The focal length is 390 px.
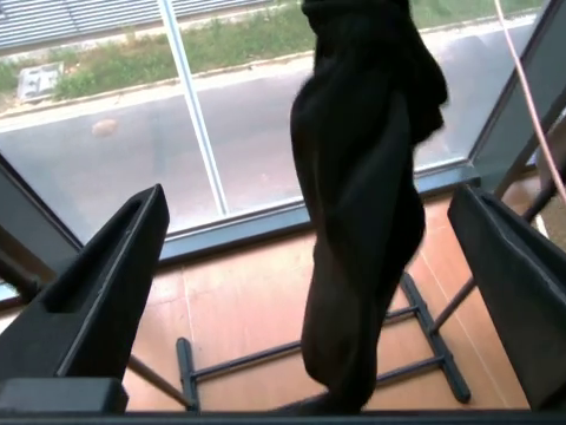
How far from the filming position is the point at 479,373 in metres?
1.059

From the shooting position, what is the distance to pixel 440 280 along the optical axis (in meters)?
1.231

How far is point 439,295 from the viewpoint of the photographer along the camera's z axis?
1201 mm

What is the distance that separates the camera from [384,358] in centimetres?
110.3

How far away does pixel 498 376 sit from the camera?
1.055m

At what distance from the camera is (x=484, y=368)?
1.067 metres
